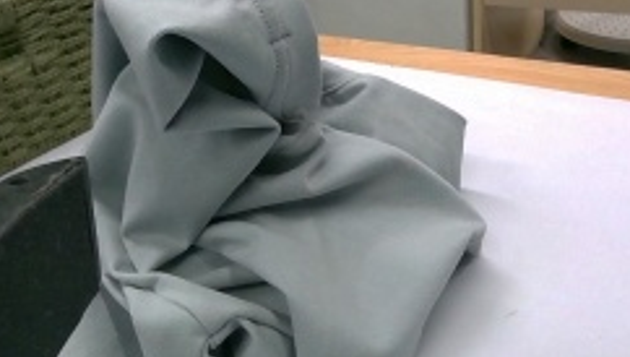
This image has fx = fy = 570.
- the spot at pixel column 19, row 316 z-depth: 72 millimeters.
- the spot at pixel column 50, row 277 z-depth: 79 millimeters.
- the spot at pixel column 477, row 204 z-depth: 312 millimeters.
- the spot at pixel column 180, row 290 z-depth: 203 millimeters.
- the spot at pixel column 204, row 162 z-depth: 205 millimeters.
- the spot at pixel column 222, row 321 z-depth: 198 millimeters.
